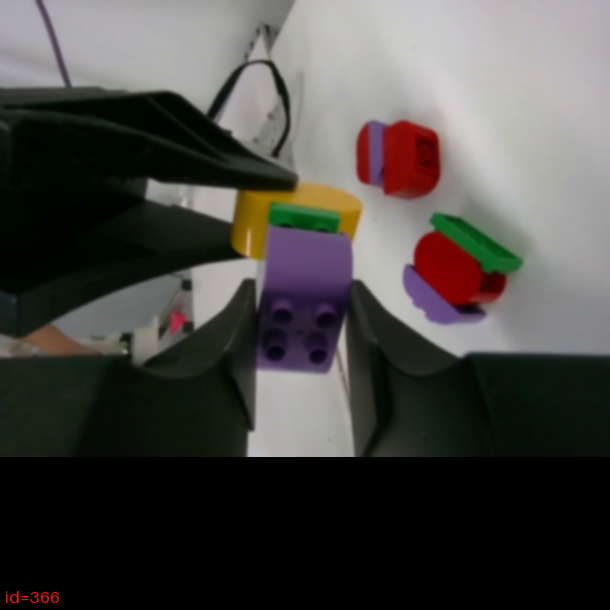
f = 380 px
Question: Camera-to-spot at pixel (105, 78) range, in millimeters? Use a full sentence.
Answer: The spot at pixel (105, 78) appears at a camera distance of 783 millimetres.

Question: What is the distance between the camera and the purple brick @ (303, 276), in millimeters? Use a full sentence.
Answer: The distance from the camera to the purple brick @ (303, 276) comes out to 133 millimetres.

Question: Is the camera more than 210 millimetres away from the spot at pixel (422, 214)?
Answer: yes

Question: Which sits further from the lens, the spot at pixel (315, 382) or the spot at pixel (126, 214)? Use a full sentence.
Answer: From the camera's viewpoint, the farther of the spot at pixel (126, 214) and the spot at pixel (315, 382) is the spot at pixel (315, 382).

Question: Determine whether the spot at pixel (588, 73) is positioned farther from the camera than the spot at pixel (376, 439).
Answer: yes

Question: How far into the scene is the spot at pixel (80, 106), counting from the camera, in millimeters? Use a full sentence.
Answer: The photo places the spot at pixel (80, 106) at a depth of 130 millimetres.

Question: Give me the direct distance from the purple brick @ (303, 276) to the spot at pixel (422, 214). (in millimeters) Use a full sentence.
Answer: The purple brick @ (303, 276) and the spot at pixel (422, 214) are 230 millimetres apart.

